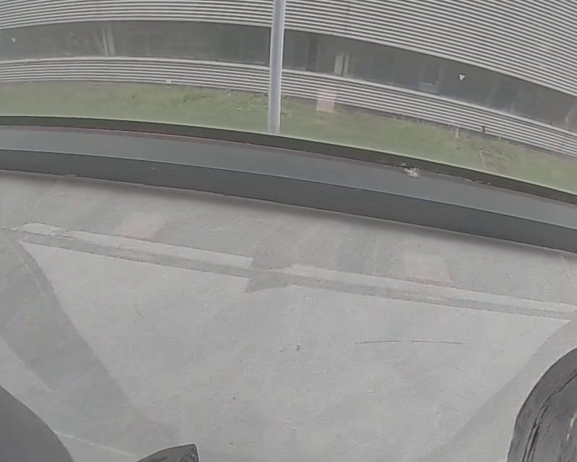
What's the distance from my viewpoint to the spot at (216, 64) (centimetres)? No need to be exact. 51cm
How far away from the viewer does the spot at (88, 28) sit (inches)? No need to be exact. 20in
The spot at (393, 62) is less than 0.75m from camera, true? Yes
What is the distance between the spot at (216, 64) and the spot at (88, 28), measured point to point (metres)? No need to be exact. 0.20m
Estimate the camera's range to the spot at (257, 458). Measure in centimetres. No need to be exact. 29cm
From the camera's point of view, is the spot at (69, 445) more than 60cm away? No
